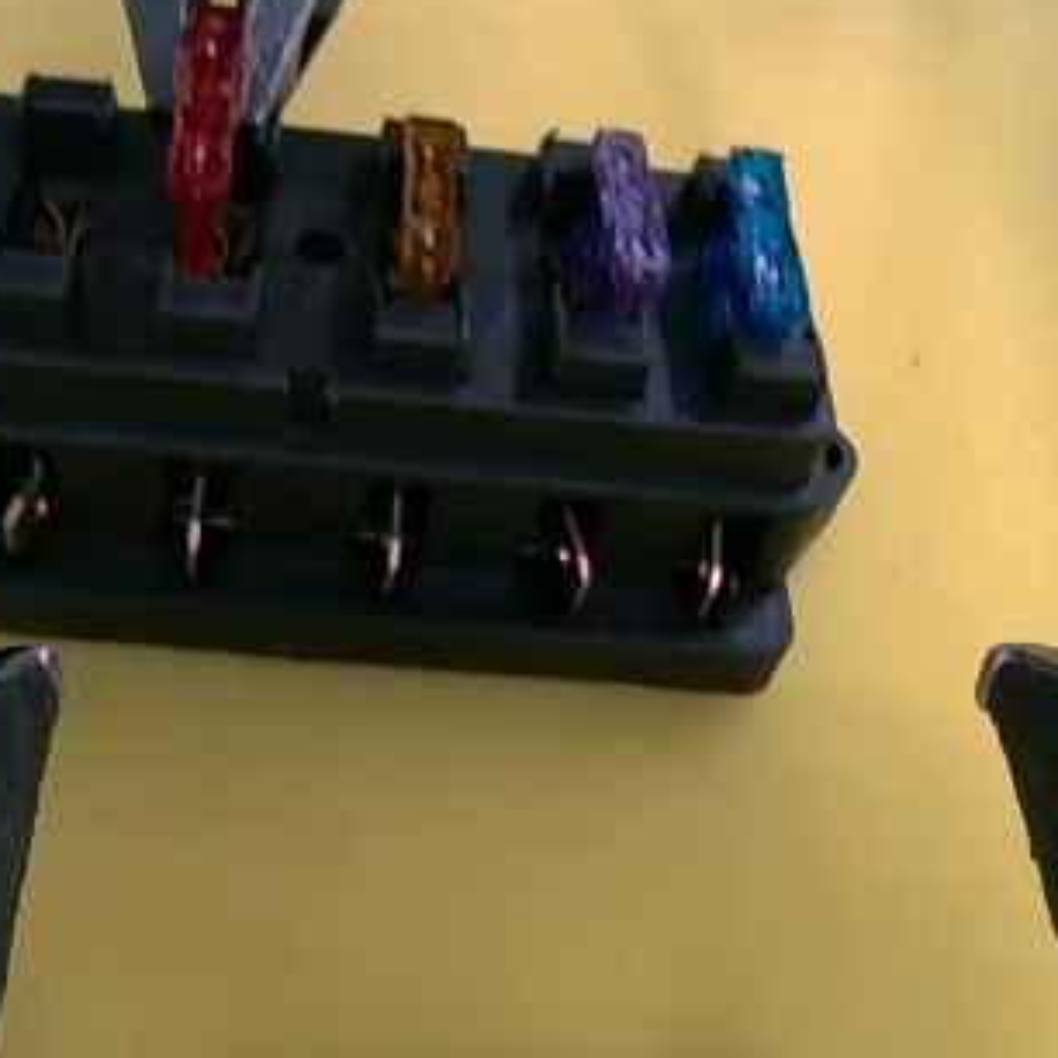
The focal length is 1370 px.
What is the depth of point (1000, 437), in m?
0.152
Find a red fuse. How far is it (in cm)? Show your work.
Location: (212, 60)
Edges: (190, 275), (217, 10)
Span in the image = sqrt((217 - 190)^2 + (275 - 10)^2) = 266 px
True span ≈ 2.1 cm
Distance from the camera = focal length * true span / span in the image = 1370 * 2.1 / 266 = 10.8 cm
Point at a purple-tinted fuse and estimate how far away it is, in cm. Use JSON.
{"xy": [613, 250], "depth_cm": 11.5}
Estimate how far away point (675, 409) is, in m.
0.116
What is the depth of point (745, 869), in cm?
11.7
